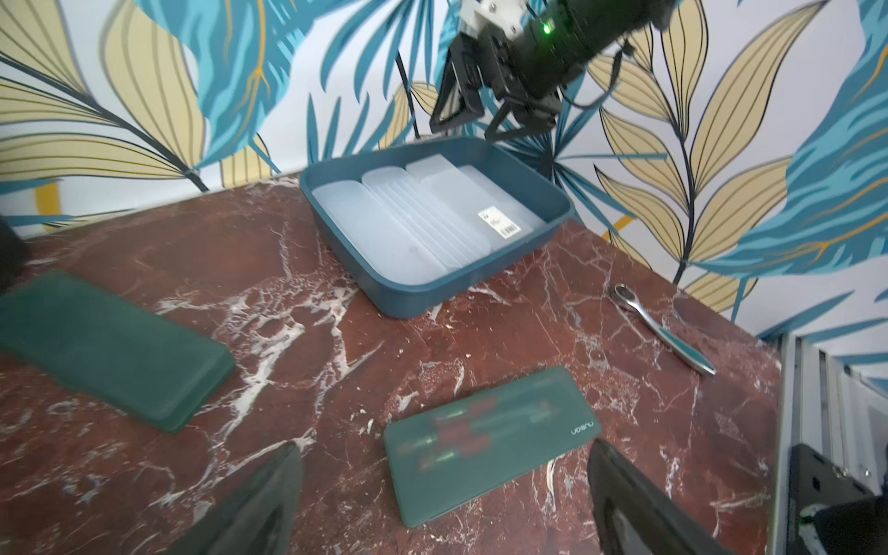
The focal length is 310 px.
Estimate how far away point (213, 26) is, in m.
0.39
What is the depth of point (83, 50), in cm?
32.7
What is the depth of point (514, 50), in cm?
28.5
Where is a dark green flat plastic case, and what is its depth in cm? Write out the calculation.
Pixel: (490, 442)
Endpoints: (391, 480), (586, 399)
Span in pixels = √((586 − 391)² + (480 − 399)²) = 211 px
True span ≈ 19.6 cm
Distance = focal length × true span ÷ span in pixels = 310 × 19.6 ÷ 211 = 28.8 cm
